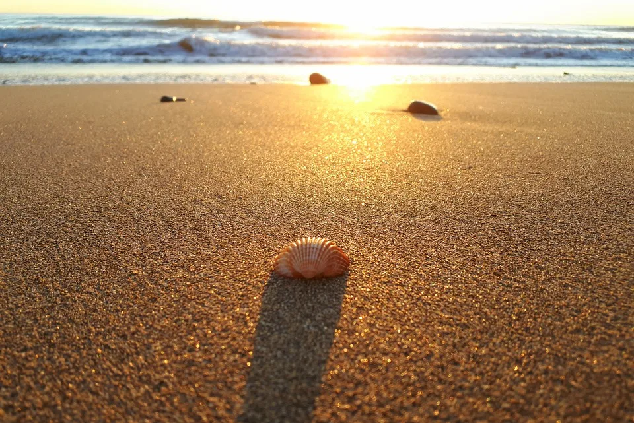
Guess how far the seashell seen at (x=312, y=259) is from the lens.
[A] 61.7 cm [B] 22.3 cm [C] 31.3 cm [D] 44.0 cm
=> C
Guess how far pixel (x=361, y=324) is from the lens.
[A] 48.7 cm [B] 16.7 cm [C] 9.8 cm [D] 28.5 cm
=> D
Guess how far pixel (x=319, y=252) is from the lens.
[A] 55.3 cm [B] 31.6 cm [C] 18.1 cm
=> B
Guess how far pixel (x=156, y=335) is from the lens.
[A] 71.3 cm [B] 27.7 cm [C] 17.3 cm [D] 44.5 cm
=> B
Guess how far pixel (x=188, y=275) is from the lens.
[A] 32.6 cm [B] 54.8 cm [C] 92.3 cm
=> A
